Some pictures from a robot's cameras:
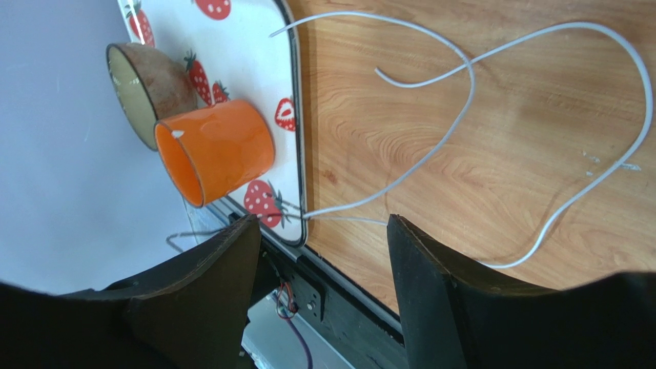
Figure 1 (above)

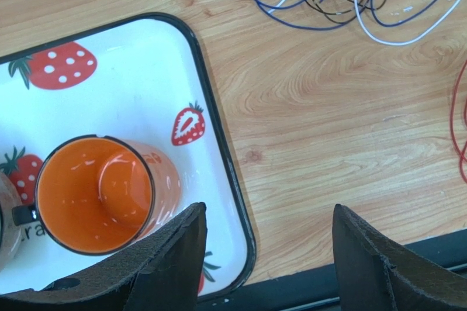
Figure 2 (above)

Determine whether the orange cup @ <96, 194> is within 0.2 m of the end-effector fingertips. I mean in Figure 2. Nope
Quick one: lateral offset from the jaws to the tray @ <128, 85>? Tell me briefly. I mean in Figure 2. 0.135 m to the left, roughly.
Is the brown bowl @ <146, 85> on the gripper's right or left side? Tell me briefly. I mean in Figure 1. Easy: left.
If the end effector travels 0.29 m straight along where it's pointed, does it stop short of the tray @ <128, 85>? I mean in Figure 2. Nope
